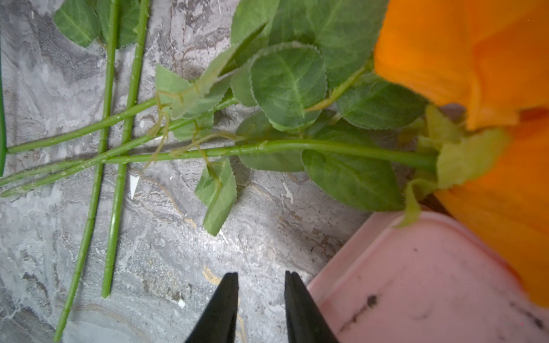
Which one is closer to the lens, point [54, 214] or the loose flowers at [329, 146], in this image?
The loose flowers at [329, 146].
